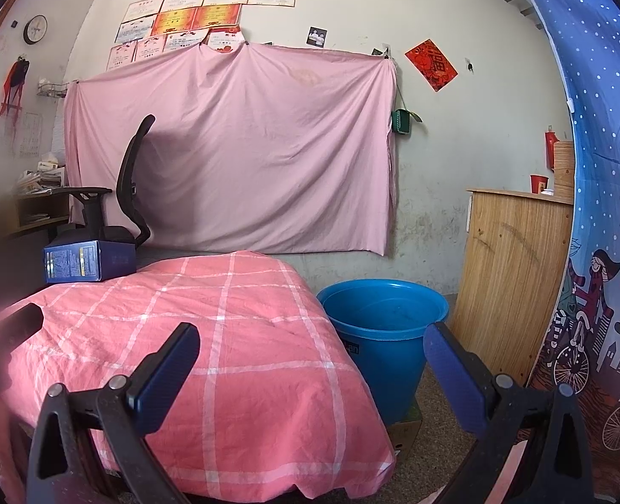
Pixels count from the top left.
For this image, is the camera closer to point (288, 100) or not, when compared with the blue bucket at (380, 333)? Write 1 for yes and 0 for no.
0
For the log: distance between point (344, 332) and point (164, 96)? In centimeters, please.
136.3
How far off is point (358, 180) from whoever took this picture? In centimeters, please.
129.7
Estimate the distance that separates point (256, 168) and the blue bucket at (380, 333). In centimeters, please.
104.6
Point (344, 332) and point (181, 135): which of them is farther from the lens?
point (181, 135)
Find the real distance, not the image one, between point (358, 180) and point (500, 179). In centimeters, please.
118.8
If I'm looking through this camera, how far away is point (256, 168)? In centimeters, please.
119.4
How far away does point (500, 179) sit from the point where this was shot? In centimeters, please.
150.2
